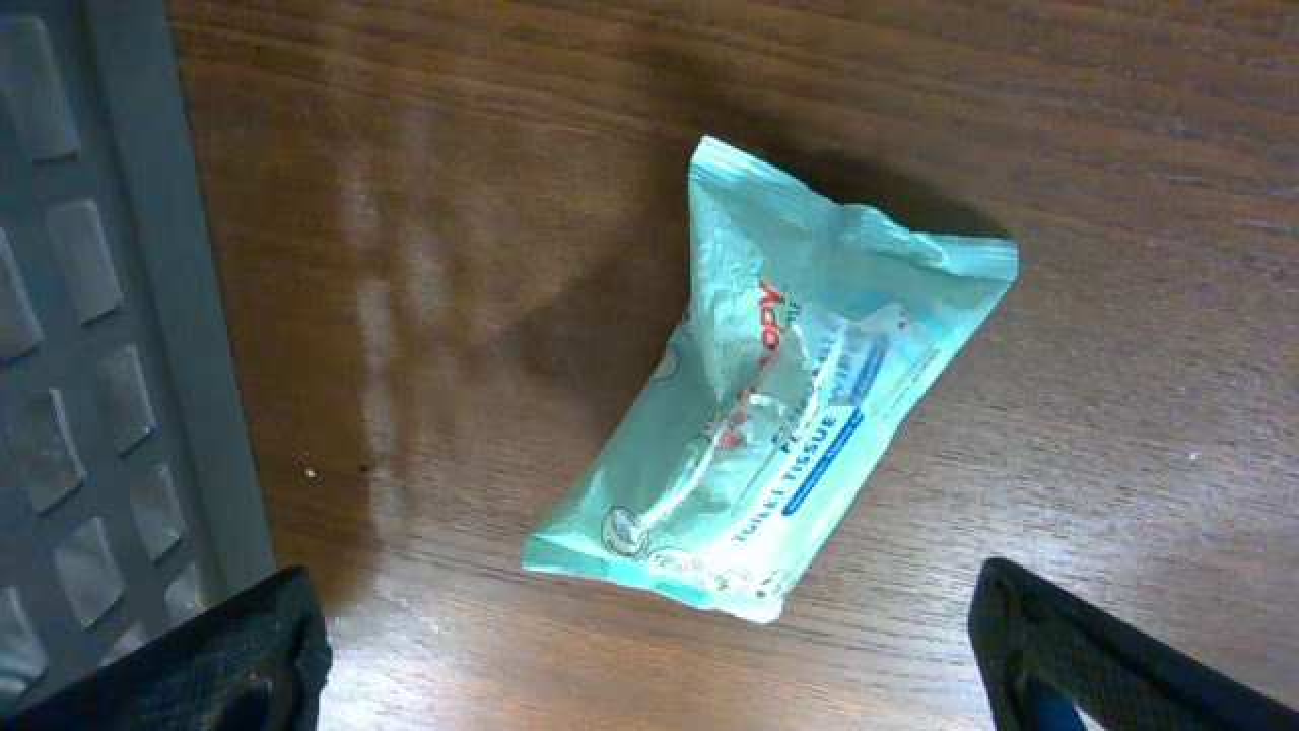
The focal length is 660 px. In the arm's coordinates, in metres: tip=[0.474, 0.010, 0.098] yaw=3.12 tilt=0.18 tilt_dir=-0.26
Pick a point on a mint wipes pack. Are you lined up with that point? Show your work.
Mint wipes pack: at (841, 301)
Going straight down, the gripper lands at: (700, 381)
Offset right in the picture ≈ 0.031 m
Offset up in the picture ≈ 0.025 m
Picture right, in the arm's axes = (cos(yaw), sin(yaw)) = (cos(3.12), sin(3.12)) = (-1.000, 0.022)
Picture up, in the arm's axes = (-sin(yaw), cos(yaw)) = (-0.022, -1.000)
Move = offset right × picture right + offset up × picture up = 0.031 × (-1.000, 0.022) + 0.025 × (-0.022, -1.000) = (-0.032, -0.024) m
Target = tip + move = (0.474, 0.010) + (-0.032, -0.024) = (0.442, -0.014) m
Distance to move = √((-0.032)² + (-0.024)²) = 0.040 m
Lined up (within 0.02 m)? 0.040 ≥ 0.02, so no
